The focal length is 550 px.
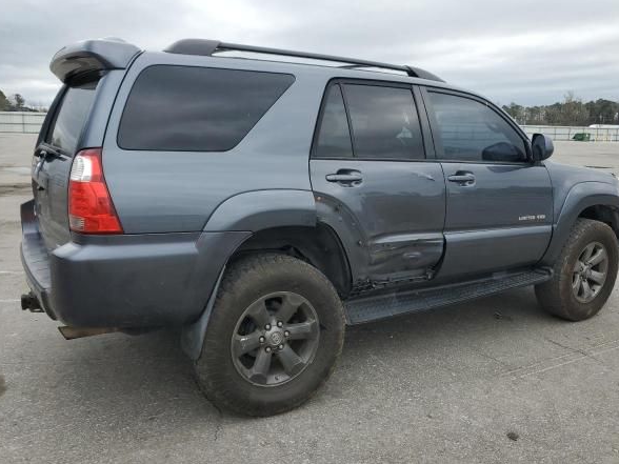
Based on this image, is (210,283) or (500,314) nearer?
(210,283)

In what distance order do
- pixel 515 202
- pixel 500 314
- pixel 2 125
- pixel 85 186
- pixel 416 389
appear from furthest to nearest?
pixel 2 125, pixel 500 314, pixel 515 202, pixel 416 389, pixel 85 186

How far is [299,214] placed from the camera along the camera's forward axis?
291 cm

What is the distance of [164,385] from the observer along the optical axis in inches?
129

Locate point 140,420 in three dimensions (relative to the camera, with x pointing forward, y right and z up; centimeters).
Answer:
(289, -89, -99)

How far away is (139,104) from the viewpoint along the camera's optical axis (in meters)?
2.63

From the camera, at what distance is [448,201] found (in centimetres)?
357

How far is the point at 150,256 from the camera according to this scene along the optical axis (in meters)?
2.54

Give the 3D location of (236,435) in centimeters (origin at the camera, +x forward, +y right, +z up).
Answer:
(279, -37, -103)

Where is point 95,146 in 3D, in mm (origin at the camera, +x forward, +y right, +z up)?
(2505, -980, 390)

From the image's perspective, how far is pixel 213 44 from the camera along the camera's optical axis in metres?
2.98

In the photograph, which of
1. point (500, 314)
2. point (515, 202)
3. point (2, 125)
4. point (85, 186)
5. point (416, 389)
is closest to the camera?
point (85, 186)

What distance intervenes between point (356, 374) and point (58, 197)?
80.1 inches

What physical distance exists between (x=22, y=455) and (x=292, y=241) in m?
1.69

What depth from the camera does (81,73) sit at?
3059 mm

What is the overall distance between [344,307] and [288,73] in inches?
56.6

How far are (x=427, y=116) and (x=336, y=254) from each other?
117cm

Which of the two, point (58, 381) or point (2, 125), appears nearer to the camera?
point (58, 381)

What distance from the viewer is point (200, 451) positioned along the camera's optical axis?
2.63m

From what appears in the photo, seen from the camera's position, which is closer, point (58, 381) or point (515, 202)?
point (58, 381)

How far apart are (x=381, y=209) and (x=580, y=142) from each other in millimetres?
70926

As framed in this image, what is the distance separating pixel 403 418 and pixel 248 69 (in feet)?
6.76

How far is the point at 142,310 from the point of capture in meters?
2.60
